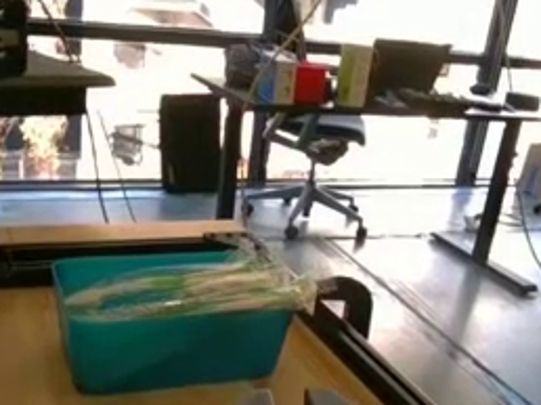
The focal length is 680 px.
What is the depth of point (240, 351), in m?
0.55
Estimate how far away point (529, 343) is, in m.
2.61
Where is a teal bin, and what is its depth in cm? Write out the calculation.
Pixel: (200, 349)
Edge pixels: (62, 328), (281, 310)
Size in the image = √((281 - 62)² + (328 - 310)²) = 220 px
Actual size ≈ 16.8 cm
Distance from the camera = focal length × actual size / size in the image = 680 × 16.8 / 220 = 51.9 cm
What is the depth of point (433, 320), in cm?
271.3
